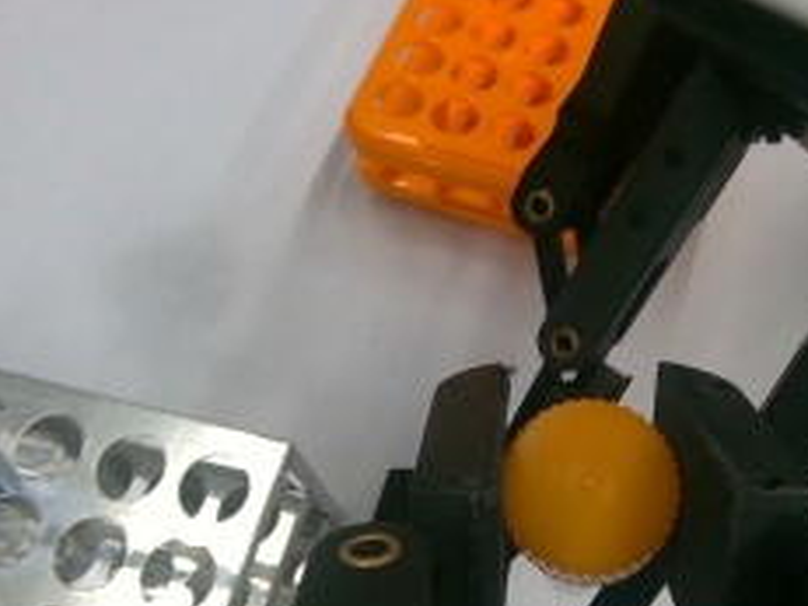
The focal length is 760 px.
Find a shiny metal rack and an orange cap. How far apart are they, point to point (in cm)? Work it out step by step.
Shiny metal rack: pixel (33, 537), depth ≈ 19.3 cm
Orange cap: pixel (592, 492), depth ≈ 8.8 cm
Offset in the image plane ≈ 13.4 cm
Depth offset = 19.3 - 8.8 = 10.5 cm
Distance = √(offset in the image plane² + depth offset²) = √(13.4² + 10.5²) = 17.0 cm
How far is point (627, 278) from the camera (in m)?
0.135
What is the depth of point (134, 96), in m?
0.343
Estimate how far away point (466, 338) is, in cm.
30.1
